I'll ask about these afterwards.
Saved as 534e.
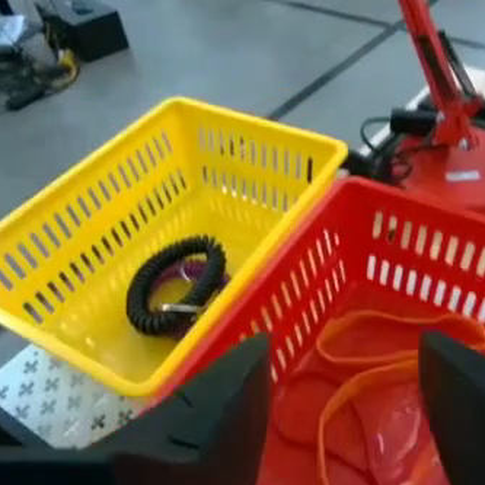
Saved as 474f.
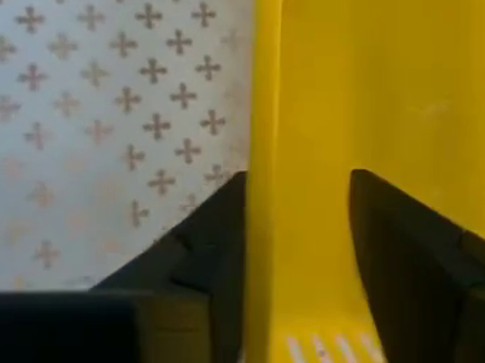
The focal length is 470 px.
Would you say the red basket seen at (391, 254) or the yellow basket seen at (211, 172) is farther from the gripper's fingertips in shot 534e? yellow basket
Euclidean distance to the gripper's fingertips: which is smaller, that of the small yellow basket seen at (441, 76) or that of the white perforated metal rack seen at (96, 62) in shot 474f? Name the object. white perforated metal rack
